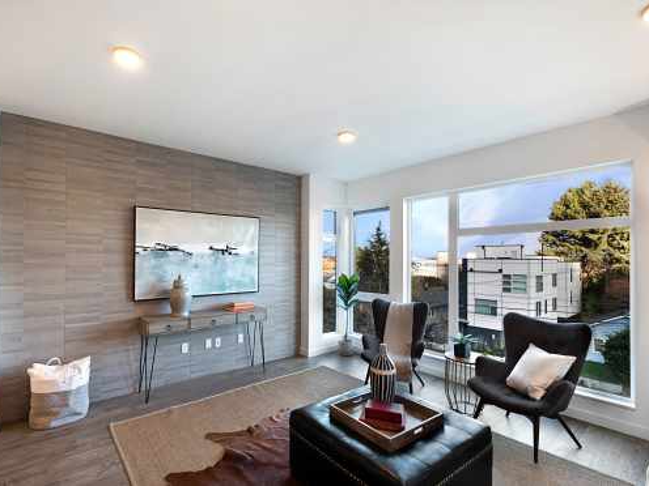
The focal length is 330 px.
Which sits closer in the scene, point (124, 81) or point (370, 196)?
point (124, 81)

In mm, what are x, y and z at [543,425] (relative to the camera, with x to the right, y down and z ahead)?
(1904, 1592, 2960)

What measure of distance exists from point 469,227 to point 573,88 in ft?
5.94

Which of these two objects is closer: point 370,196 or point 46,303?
point 46,303

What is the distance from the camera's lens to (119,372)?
3.33 m

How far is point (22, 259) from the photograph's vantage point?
284 centimetres

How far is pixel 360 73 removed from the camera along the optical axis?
89.2 inches

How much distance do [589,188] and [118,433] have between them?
4704 millimetres

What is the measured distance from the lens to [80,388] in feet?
9.29

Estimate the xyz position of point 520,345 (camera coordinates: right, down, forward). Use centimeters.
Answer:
(173, 91, 301)

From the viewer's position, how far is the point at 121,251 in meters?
3.38

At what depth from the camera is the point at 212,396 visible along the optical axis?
337 cm

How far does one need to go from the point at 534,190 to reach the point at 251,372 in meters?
3.84

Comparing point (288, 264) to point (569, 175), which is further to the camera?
point (288, 264)

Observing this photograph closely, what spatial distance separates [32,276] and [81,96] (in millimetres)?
1674

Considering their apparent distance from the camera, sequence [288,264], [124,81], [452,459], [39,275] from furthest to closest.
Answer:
1. [288,264]
2. [39,275]
3. [124,81]
4. [452,459]

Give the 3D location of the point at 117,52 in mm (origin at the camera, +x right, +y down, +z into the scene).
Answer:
(-1264, -1157, 1957)

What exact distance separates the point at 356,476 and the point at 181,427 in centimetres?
176

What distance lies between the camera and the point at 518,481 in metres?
2.21

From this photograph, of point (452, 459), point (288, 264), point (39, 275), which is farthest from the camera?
point (288, 264)

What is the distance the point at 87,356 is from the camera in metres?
3.14

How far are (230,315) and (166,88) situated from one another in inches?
96.2

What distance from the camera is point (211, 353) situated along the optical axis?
399cm
